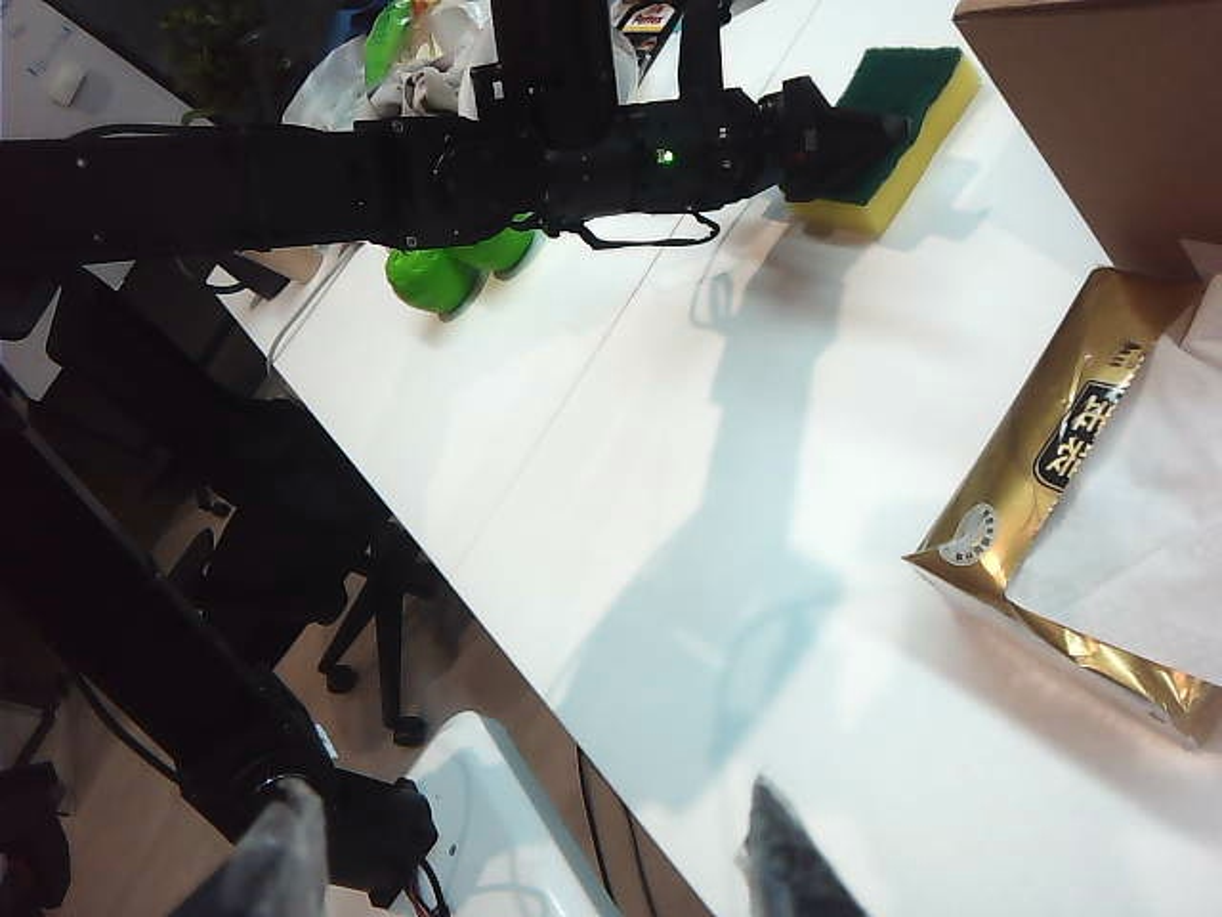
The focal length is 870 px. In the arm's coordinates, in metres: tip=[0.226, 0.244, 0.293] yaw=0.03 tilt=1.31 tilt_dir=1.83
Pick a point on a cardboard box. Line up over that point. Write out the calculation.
Cardboard box: pixel (1110, 81)
Where the gripper would land: below the picture
Gap right in the picture ≈ 0.088 m
Gap up in the picture ≈ 0.208 m
Picture right, in the arm's axes = (cos(yaw), sin(yaw)) = (cos(0.03), sin(0.03)) = (1.000, 0.030)
Picture up, in the arm's axes = (-sin(yaw), cos(yaw)) = (-0.030, 1.000)
Move = gap right × picture right + gap up × picture up = 0.088 × (1.000, 0.030) + 0.208 × (-0.030, 1.000) = (0.082, 0.211) m
Goal = tip + move = (0.226, 0.244) + (0.082, 0.211) = (0.308, 0.455) m
Length of the move = √(0.082² + 0.211²) = 0.226 m
Lined up before moving (within 0.02 m)? 0.226 ≥ 0.02, so no
